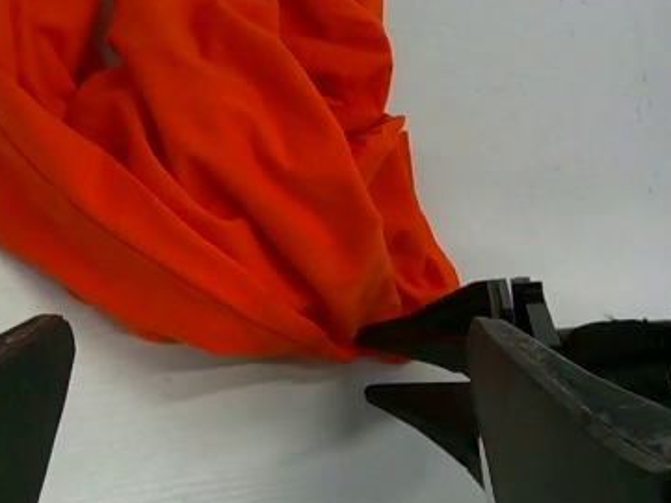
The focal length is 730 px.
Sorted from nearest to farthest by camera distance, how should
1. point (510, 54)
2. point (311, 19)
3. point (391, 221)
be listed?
point (311, 19) → point (391, 221) → point (510, 54)

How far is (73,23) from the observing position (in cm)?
32.5

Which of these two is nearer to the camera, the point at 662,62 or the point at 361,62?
the point at 361,62

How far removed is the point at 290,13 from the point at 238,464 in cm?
23.8

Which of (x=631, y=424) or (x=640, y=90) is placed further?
(x=640, y=90)

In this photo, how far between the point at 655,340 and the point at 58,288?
270mm

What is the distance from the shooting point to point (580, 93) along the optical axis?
61.1 centimetres

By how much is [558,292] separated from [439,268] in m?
0.153

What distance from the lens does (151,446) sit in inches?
13.51

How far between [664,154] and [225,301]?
1.675 feet

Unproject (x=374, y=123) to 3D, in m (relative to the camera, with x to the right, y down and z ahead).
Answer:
(0.021, -0.072, 0.412)

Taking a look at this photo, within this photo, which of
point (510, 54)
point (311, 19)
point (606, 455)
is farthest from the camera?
point (510, 54)

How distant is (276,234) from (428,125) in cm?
20.1

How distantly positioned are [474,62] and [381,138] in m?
0.195

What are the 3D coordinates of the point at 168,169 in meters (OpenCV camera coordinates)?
(-0.071, -0.035, 0.308)

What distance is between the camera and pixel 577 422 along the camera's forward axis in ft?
0.305

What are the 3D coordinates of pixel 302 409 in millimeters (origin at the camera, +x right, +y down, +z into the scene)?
(-19, 86, 398)

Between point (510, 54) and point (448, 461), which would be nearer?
point (448, 461)

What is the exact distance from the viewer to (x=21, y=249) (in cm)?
31.3

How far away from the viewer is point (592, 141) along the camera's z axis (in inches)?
23.98

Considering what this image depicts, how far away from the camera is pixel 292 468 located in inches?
15.30

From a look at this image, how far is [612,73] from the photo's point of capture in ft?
2.121

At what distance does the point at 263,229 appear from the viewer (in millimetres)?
332
